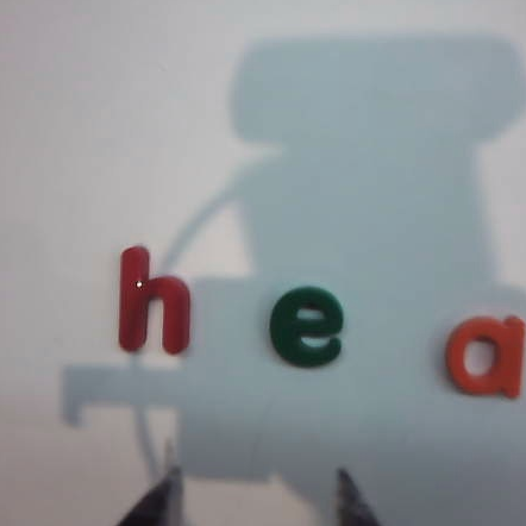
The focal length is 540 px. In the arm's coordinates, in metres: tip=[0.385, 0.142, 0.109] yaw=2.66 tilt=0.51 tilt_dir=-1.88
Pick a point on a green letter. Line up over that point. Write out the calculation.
Green letter: at (289, 327)
Going straight down, the gripper lands at: (305, 379)
Error right in the image ≈ -0.004 m
Error up in the image ≈ 0.017 m
Image right, in the arm's axes = (cos(yaw), sin(yaw)) = (cos(2.66), sin(2.66)) = (-0.886, 0.463)
Image up, in the arm's axes = (-sin(yaw), cos(yaw)) = (-0.463, -0.886)
Move = error right × image right + error up × image up = -0.004 × (-0.886, 0.463) + 0.017 × (-0.463, -0.886) = (-0.004, -0.017) m
New position = tip + move = (0.385, 0.142) + (-0.004, -0.017) = (0.381, 0.125) m
Length of the move = √((-0.004)² + (-0.017)²) = 0.017 m
Already lined up (within 0.02 m)? 0.017 < 0.02, so yes
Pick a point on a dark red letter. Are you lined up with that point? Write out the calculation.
Dark red letter: at (138, 289)
Going straight down, the gripper lands at: (305, 379)
Error right in the image ≈ -0.050 m
Error up in the image ≈ 0.027 m
Image right, in the arm's axes = (cos(yaw), sin(yaw)) = (cos(2.66), sin(2.66)) = (-0.886, 0.463)
Image up, in the arm's axes = (-sin(yaw), cos(yaw)) = (-0.463, -0.886)
Move = error right × image right + error up × image up = -0.050 × (-0.886, 0.463) + 0.027 × (-0.463, -0.886) = (0.032, -0.047) m
New position = tip + move = (0.385, 0.142) + (0.032, -0.047) = (0.417, 0.095) m
Length of the move = √(0.032² + (-0.047)²) = 0.057 m
Lined up (within 0.02 m)? 0.057 ≥ 0.02, so no
